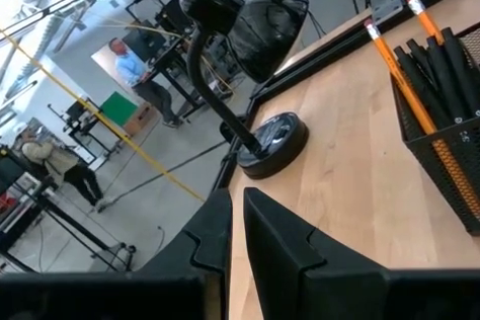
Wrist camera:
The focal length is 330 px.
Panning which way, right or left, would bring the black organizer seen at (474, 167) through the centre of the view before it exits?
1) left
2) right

2)

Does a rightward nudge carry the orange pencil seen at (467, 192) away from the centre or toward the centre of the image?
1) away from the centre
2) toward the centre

1)

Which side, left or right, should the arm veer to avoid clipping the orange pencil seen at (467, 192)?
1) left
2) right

1)

